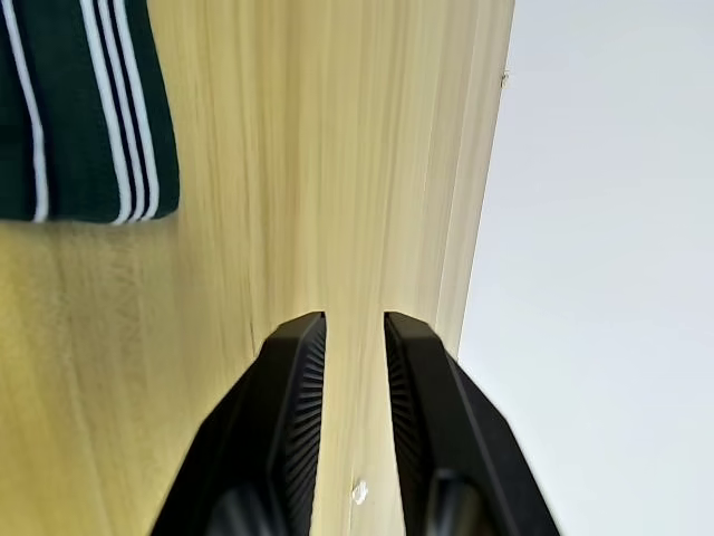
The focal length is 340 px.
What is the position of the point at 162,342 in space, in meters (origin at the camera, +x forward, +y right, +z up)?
(0.114, -0.065, -0.018)

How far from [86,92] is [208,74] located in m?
0.040

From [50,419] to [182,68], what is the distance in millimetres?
106

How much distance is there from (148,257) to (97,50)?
0.053 meters

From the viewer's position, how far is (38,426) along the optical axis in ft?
0.292

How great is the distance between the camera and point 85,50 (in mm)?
77

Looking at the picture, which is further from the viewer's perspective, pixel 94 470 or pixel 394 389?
pixel 94 470

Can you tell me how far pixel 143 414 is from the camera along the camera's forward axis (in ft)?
0.371

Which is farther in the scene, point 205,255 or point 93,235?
point 205,255

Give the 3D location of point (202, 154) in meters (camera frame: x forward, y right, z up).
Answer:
(0.113, -0.051, 0.044)

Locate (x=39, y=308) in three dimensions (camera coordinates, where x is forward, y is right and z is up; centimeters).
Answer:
(8.4, -7.9, -0.5)

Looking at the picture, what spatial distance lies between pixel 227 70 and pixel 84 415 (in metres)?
0.116

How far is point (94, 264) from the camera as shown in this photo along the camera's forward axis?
9.2cm

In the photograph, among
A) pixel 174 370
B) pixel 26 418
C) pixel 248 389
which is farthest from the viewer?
pixel 174 370

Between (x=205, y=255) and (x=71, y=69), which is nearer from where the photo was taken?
(x=71, y=69)

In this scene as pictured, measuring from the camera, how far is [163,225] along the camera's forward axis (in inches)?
4.17

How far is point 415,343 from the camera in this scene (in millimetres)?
72

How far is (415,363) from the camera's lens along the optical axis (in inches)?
2.62

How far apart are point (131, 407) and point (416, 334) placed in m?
0.096

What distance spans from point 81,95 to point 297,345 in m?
0.077

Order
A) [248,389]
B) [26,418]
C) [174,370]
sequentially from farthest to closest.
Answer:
[174,370], [26,418], [248,389]

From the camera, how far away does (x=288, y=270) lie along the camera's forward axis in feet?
0.537

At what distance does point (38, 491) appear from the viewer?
9.2 cm
